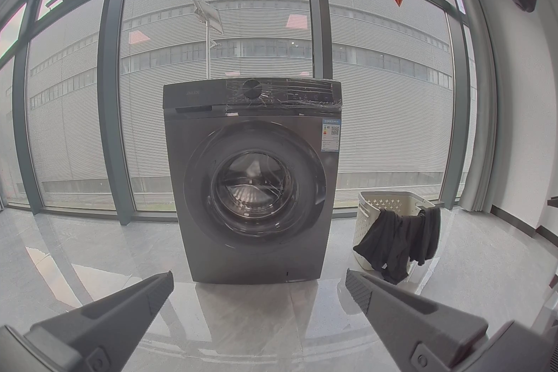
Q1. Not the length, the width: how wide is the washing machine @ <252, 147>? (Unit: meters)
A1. 0.573

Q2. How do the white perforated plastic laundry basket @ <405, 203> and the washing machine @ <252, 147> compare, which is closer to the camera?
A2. washing machine

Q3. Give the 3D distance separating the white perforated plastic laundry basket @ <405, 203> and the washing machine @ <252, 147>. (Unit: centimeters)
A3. 95.0

